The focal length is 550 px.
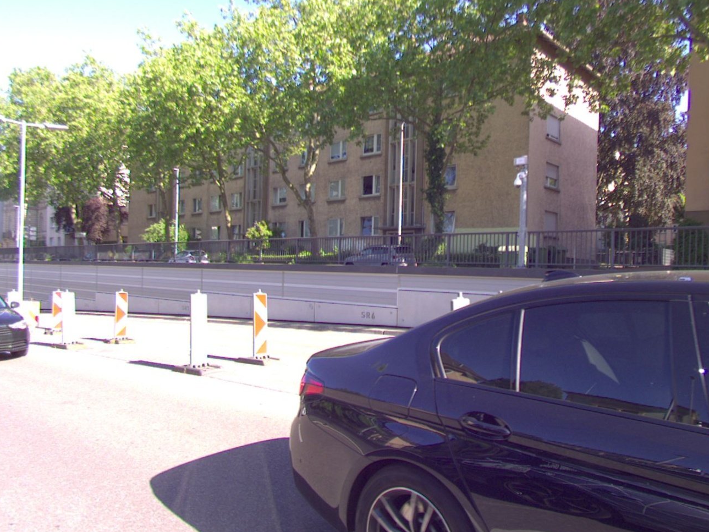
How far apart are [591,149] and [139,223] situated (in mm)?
47632

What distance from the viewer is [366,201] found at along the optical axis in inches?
1483

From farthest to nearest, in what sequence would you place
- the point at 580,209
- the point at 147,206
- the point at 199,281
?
the point at 147,206
the point at 580,209
the point at 199,281

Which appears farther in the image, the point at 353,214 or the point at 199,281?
the point at 353,214

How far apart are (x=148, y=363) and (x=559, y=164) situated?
2812cm

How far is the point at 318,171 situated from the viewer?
1627 inches

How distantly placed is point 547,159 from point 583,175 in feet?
17.8

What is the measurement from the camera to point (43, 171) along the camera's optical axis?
51719mm

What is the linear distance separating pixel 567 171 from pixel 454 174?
702cm

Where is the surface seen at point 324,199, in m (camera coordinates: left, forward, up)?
(2.16, 40.79, 4.76)

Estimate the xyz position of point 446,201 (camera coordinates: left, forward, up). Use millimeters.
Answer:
(-4663, 27296, 3171)

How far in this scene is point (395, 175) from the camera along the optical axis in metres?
35.5

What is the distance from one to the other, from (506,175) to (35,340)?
929 inches

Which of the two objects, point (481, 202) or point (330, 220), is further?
point (330, 220)

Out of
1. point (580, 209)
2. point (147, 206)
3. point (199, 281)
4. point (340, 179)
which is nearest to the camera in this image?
point (199, 281)

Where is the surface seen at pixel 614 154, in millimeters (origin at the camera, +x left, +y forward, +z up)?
(-19940, 40821, 8332)

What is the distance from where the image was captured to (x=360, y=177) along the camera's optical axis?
38.2m

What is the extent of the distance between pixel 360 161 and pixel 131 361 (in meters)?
29.6

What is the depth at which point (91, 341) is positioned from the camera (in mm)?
14652

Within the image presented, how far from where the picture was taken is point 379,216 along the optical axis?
36772mm

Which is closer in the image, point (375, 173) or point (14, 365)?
point (14, 365)

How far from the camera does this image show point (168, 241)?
150 ft

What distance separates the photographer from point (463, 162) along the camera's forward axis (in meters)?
32.1
